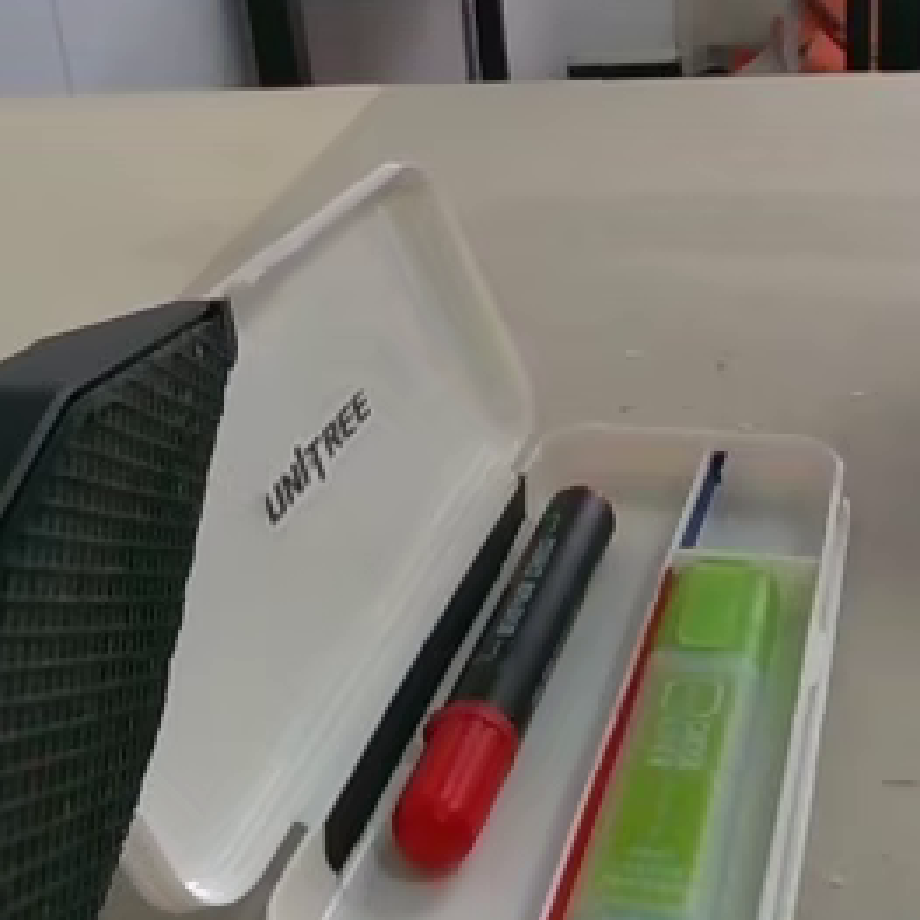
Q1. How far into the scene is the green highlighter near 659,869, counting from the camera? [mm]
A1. About 231 millimetres

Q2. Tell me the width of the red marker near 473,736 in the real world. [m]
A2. About 0.017 metres

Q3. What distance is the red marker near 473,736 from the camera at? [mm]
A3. About 260 millimetres

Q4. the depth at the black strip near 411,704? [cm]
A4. About 27.5 centimetres

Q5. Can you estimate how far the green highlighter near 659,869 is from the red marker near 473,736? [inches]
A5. About 1.8 inches

